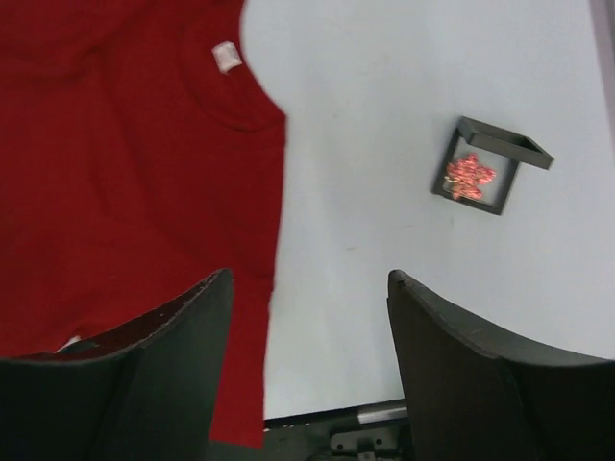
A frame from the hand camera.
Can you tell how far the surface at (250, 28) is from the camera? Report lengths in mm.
approx. 371mm
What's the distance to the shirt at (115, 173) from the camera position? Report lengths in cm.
approx. 38.9cm
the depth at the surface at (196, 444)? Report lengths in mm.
approx. 102mm
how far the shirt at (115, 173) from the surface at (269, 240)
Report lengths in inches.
approx. 6.9in
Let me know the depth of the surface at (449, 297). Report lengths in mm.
approx. 375mm
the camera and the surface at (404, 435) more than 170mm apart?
yes
